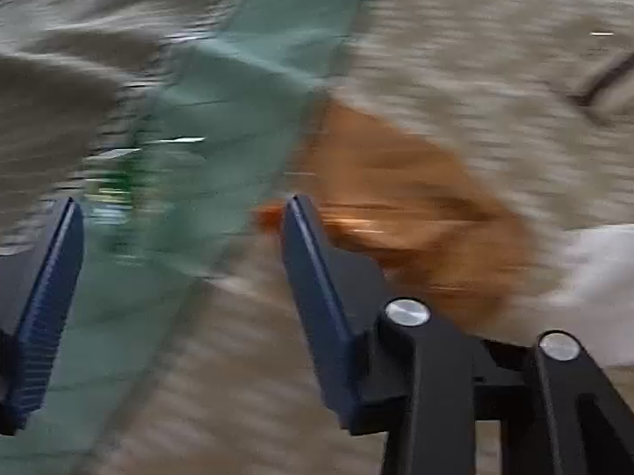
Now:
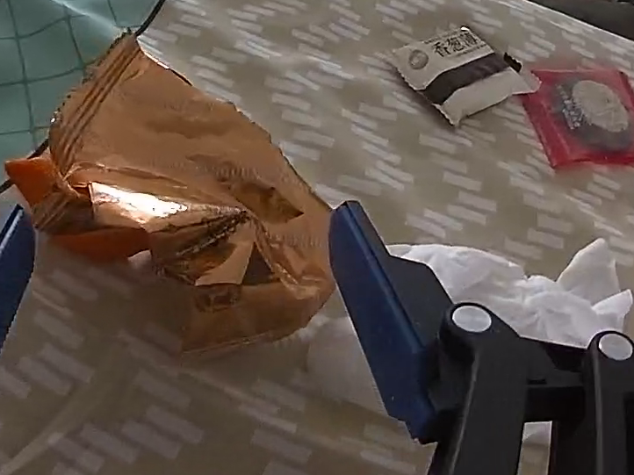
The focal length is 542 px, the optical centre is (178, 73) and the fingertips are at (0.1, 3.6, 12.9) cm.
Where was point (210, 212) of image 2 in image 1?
[433, 227]
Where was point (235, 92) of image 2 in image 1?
[427, 123]
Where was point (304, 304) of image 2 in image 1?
[505, 289]
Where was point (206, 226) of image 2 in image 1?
[433, 238]
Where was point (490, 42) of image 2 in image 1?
[623, 42]
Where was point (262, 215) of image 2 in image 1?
[469, 223]
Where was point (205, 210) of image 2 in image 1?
[429, 226]
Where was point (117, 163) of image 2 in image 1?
[344, 199]
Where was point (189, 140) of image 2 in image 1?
[397, 170]
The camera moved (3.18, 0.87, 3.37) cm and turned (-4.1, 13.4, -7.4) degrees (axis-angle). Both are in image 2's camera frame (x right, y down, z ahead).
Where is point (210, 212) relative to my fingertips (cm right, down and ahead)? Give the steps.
Same point in image 1: (433, 227)
Lens distortion: too large to triangulate
Depth by eye: about 13.0 cm
Right of the camera = (x - centre x) * depth / focal length = (210 - 178) * 13.0 / 542 = 0.8 cm
Down from the camera = (y - centre y) * depth / focal length = (212 - 73) * 13.0 / 542 = 3.3 cm
From the fingertips = (right, down, depth) - fingertips = (0.8, 3.3, 13.0) - (0.1, 3.6, 12.9) = (0.7, -0.3, 0.1) cm
If I closed now, would that point be between the fingertips? yes
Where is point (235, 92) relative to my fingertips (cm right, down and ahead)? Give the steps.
Same point in image 1: (427, 123)
Lens distortion: too large to triangulate
Depth by eye: about 21.7 cm
Right of the camera = (x - centre x) * depth / focal length = (235 - 178) * 21.7 / 542 = 2.3 cm
Down from the camera = (y - centre y) * depth / focal length = (92 - 73) * 21.7 / 542 = 0.8 cm
From the fingertips = (right, down, depth) - fingertips = (2.3, 0.8, 21.7) - (0.1, 3.6, 12.9) = (2.2, -2.8, 8.8) cm
If I closed now, would that point be between the fingertips? no
